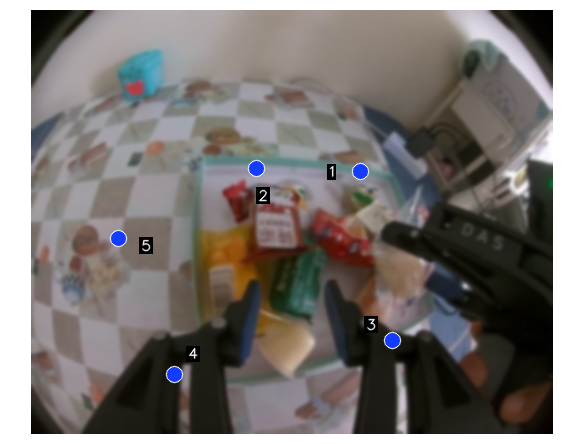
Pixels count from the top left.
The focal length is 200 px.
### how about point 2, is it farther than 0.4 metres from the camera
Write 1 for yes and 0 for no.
0

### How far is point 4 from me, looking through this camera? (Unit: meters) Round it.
Around 0.05 metres.

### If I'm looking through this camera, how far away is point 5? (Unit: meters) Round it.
Depth: 0.17 metres.

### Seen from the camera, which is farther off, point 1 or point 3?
Point 1 sits farther back.

